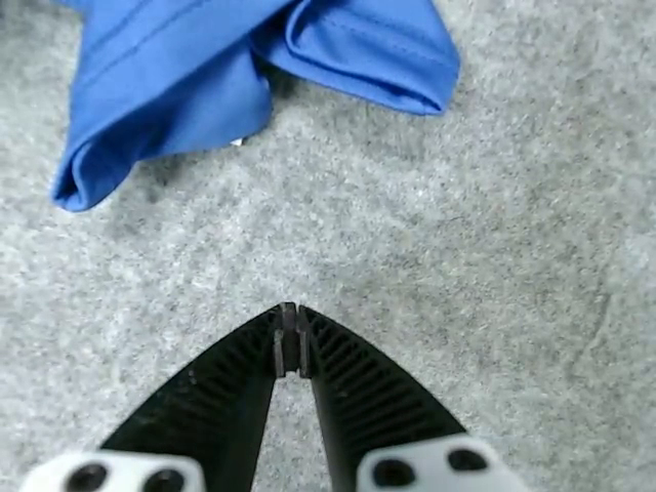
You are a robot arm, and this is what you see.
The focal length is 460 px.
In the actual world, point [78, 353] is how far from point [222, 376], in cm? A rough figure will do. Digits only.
10

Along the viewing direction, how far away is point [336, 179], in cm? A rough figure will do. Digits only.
16

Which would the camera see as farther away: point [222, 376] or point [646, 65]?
point [646, 65]

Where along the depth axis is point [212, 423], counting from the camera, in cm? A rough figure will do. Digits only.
9

